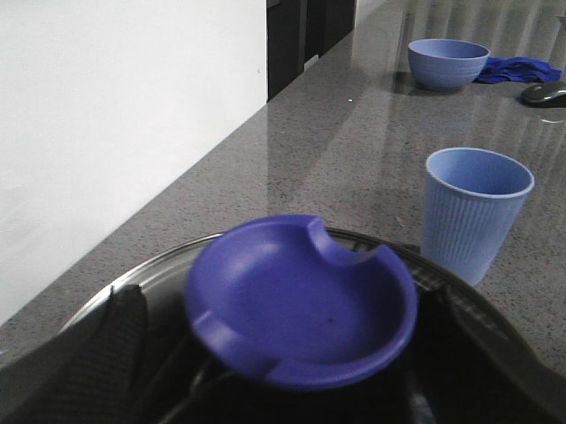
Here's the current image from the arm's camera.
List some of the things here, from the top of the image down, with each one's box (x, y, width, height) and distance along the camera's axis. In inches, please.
1. light blue bowl: [408, 39, 82, 52]; 30.2 in
2. blue cloth: [476, 57, 86, 26]; 34.7 in
3. black computer mouse: [521, 81, 45, 27]; 29.5 in
4. light blue cup: [421, 148, 113, 137]; 12.9 in

